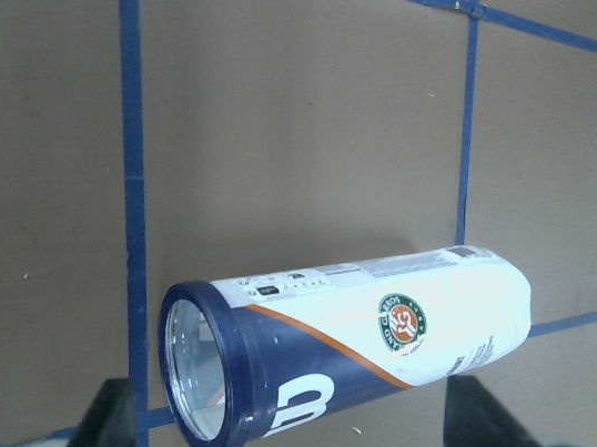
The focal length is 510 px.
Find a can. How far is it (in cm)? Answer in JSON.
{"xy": [265, 354], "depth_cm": 20.8}
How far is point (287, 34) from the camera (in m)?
0.29
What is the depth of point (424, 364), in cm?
26.1
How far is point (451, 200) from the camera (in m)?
0.37
